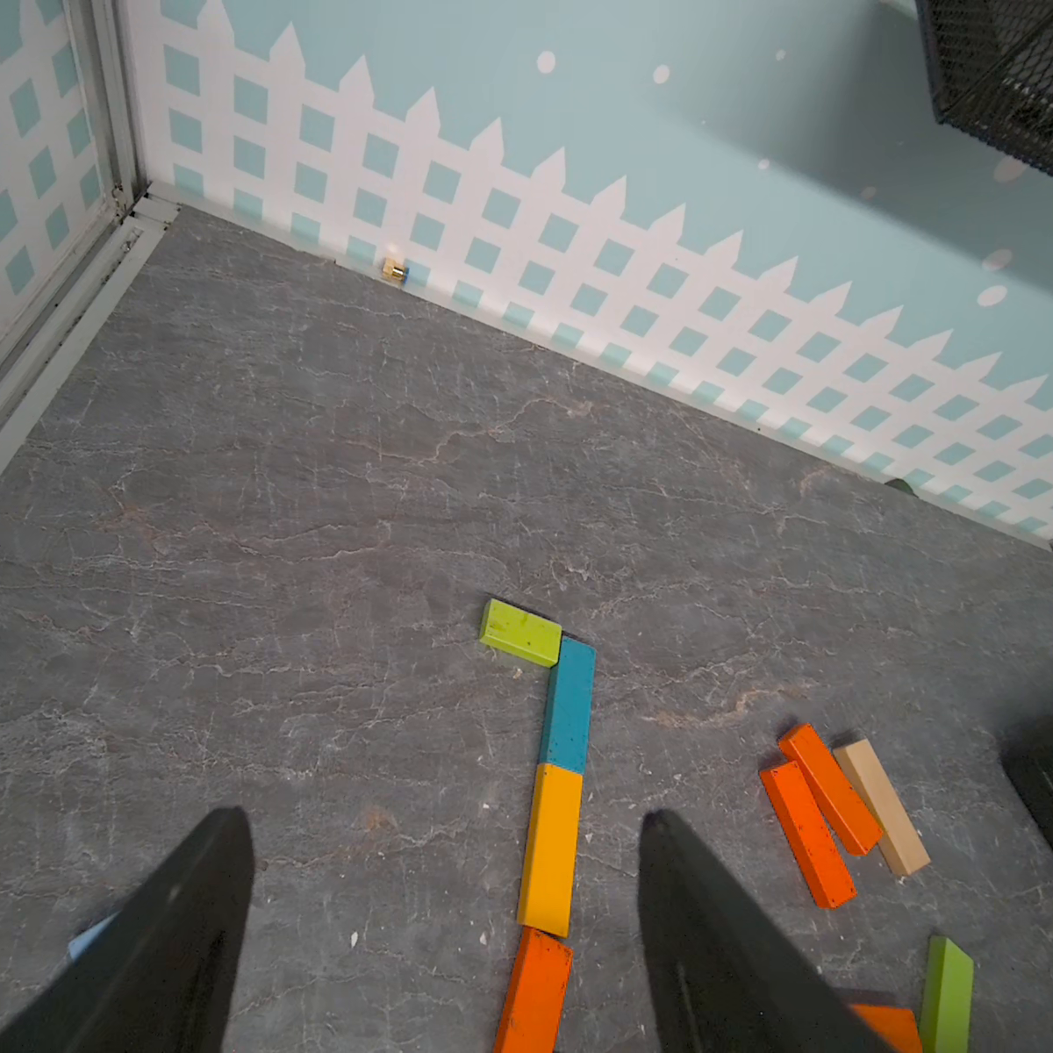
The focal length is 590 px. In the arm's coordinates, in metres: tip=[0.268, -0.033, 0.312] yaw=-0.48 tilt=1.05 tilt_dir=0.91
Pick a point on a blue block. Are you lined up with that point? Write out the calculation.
Blue block: pixel (576, 667)
Spot straight below the gripper: (286, 881)
Error right in the image ~ 0.196 m
Error up in the image ~ 0.131 m
Image right, in the arm's axes = (cos(yaw), sin(yaw)) = (cos(-0.48), sin(-0.48)) = (0.887, -0.462)
Image up, in the arm's axes = (-sin(yaw), cos(yaw)) = (0.462, 0.887)
Move = error right * image right + error up * image up = 0.196 * (0.887, -0.462) + 0.131 * (0.462, 0.887) = (0.234, 0.026) m
Goal = tip + move = (0.268, -0.033) + (0.234, 0.026) = (0.502, -0.007) m
Length of the move = sqrt(0.234**2 + 0.026**2) = 0.235 m
Lined up (within 0.02 m)? 0.235 >= 0.02, so no
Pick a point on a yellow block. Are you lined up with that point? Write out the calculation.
Yellow block: pixel (552, 835)
Spot straight below the gripper: (286, 881)
Error right in the image ~ 0.164 m
Error up in the image ~ 0.025 m
Image right, in the arm's axes = (cos(yaw), sin(yaw)) = (cos(-0.48), sin(-0.48)) = (0.887, -0.462)
Image up, in the arm's axes = (-sin(yaw), cos(yaw)) = (0.462, 0.887)
Move = error right * image right + error up * image up = 0.164 * (0.887, -0.462) + 0.025 * (0.462, 0.887) = (0.157, -0.054) m
Goal = tip + move = (0.268, -0.033) + (0.157, -0.054) = (0.425, -0.087) m
Length of the move = sqrt(0.157**2 + (-0.054)**2) = 0.166 m
Lined up (within 0.02 m)? 0.166 >= 0.02, so no
